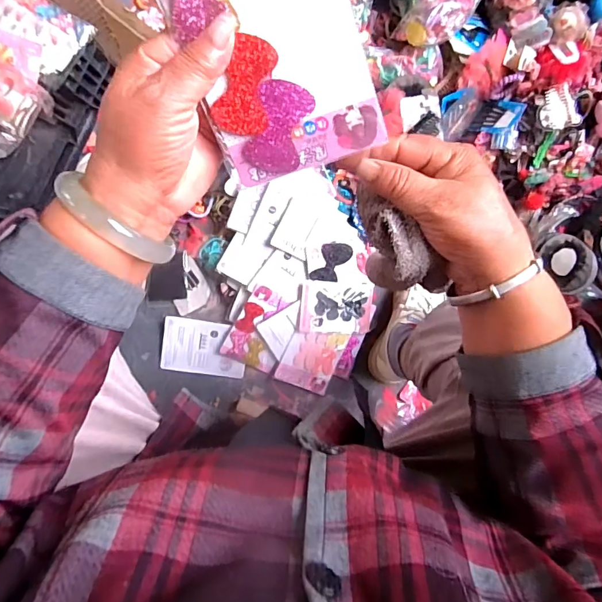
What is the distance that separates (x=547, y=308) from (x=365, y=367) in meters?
0.559

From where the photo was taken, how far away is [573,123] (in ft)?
2.217

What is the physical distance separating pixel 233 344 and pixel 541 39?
713 millimetres

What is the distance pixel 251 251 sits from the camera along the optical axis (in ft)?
2.399

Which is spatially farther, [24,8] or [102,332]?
[24,8]

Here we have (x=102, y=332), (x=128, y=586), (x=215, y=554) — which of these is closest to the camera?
(x=128, y=586)

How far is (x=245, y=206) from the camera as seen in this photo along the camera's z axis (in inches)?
27.88

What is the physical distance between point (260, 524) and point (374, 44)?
74.4cm

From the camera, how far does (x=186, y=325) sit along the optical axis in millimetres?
775

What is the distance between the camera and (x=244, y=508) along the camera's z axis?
26.5 centimetres

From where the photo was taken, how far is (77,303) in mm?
251

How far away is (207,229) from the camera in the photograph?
0.768 metres

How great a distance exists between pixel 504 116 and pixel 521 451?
0.616 metres

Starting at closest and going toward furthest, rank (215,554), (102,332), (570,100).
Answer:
(215,554)
(102,332)
(570,100)

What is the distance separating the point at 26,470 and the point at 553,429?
1.024ft

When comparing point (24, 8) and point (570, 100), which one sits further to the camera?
point (570, 100)

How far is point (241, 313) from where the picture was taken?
75.7cm

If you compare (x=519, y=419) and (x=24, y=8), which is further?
(x=24, y=8)

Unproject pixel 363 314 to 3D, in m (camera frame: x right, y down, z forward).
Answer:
(0.112, 0.021, 0.774)

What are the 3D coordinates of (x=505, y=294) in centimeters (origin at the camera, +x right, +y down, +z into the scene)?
(12.3, -0.4, 25.7)

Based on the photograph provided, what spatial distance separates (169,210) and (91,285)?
0.060 m

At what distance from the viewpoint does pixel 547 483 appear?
0.275 meters

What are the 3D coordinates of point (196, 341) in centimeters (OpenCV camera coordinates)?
(-17.5, 6.5, 78.2)
